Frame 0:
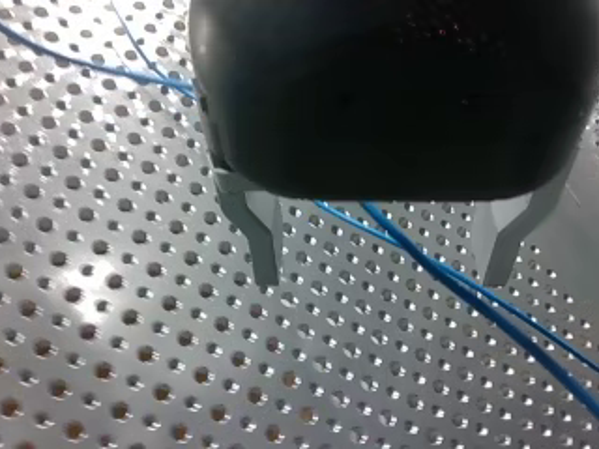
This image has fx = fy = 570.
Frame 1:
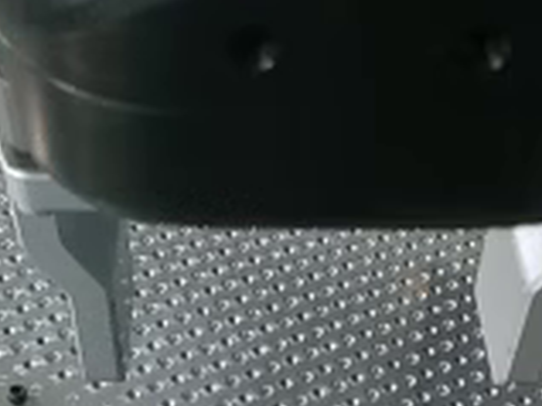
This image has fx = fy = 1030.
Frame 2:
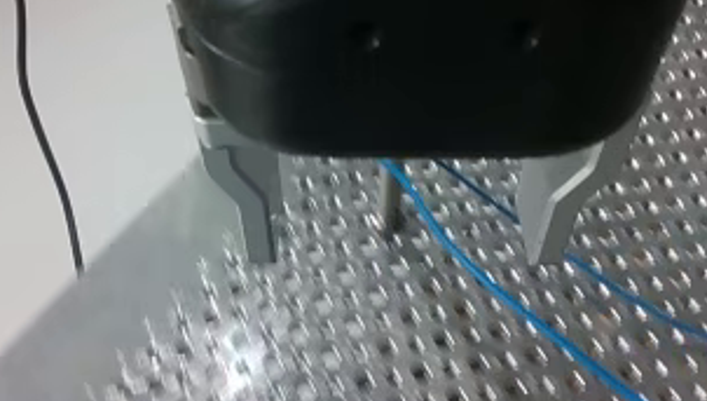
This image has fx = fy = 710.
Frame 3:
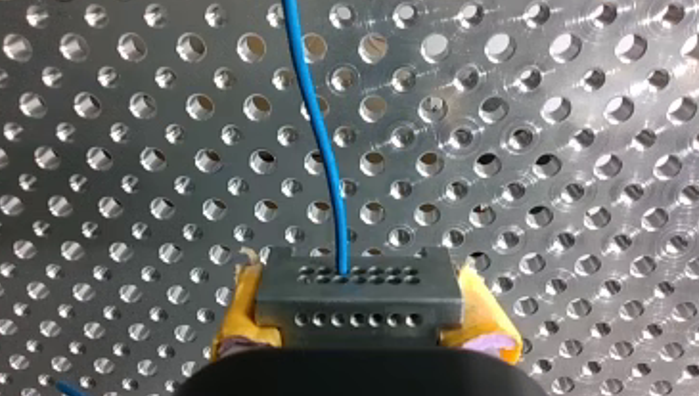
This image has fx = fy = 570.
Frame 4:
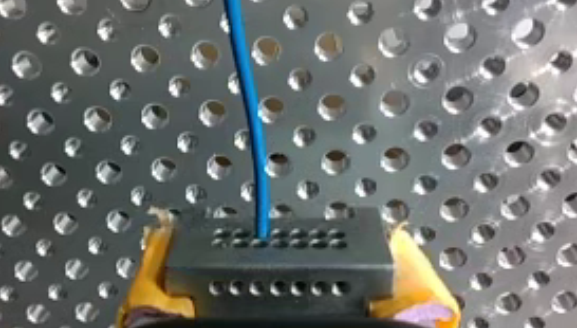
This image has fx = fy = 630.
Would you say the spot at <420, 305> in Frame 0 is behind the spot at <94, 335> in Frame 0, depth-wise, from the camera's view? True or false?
true

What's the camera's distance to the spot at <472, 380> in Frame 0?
Estimated at 33 cm.

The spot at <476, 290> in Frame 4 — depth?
Roughly 24 cm from the viewpoint.

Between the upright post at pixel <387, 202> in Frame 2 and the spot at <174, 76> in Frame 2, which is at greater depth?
The spot at <174, 76> in Frame 2 is the more distant one.

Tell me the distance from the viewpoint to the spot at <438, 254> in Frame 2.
Around 38 cm.

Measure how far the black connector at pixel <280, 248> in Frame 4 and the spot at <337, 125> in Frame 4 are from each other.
Roughly 10 cm.

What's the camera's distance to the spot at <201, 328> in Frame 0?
That's 29 cm.

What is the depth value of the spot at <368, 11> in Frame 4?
The depth is 20 cm.

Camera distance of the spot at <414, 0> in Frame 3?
Around 18 cm.

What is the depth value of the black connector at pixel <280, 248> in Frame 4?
Looks like 12 cm.

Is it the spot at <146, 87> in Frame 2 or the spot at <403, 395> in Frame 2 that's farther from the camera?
the spot at <146, 87> in Frame 2

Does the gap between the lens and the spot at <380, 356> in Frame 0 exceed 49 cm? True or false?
false

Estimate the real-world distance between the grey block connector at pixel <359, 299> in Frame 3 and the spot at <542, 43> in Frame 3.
Roughly 11 cm.

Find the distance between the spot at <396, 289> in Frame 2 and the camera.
Approximately 37 cm.

